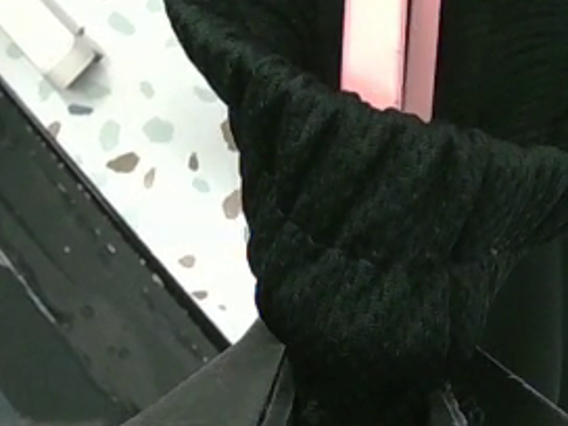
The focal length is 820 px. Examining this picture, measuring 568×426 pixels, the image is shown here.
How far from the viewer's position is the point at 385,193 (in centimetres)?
8.7

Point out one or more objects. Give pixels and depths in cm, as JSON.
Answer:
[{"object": "shorts", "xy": [393, 218], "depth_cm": 8.8}]

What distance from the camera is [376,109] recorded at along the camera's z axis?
0.294 ft

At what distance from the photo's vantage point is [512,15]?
127mm

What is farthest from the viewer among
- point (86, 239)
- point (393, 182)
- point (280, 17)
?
point (86, 239)

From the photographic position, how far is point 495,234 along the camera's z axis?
0.304 ft

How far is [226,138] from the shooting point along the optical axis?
478 mm

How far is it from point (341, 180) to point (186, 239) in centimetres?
39.1

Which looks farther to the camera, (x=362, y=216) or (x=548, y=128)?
(x=548, y=128)

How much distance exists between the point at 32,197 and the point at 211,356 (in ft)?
0.486

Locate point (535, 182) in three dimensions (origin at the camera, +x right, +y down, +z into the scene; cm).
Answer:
(2.9, -0.3, 9.2)

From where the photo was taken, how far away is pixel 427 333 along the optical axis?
0.090 m

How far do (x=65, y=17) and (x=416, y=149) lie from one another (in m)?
0.466

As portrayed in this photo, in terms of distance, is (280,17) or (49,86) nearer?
(280,17)

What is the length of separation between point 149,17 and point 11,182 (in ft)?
0.423

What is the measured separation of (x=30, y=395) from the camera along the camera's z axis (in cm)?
48.2

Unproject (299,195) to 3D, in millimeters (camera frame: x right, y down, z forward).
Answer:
(2, -2, 93)

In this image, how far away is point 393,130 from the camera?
0.088 metres
